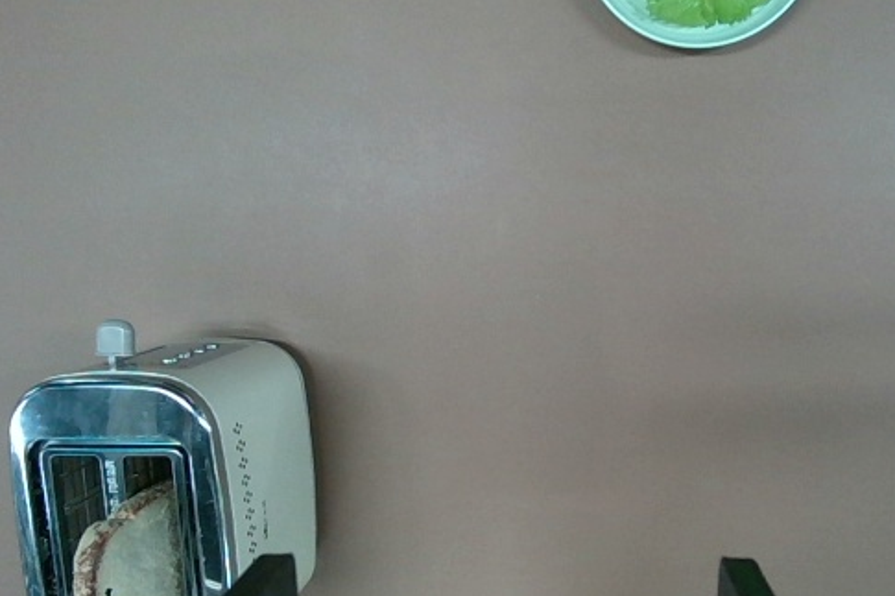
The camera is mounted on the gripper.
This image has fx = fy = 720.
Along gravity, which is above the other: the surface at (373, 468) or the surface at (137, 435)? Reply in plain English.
The one that's higher is the surface at (137, 435).
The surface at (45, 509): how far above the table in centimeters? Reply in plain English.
Relative to the table, the height of the surface at (45, 509) is 16.5 centimetres.
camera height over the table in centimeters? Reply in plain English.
The lens's height over the table is 62.6 centimetres.
